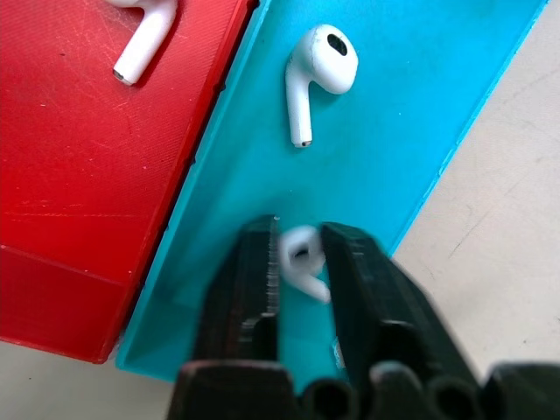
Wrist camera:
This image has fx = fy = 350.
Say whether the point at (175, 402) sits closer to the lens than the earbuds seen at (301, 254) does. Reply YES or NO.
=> YES
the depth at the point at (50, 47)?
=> approx. 8.2 centimetres
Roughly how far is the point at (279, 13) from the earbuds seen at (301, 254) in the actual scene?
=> approx. 6.5 centimetres
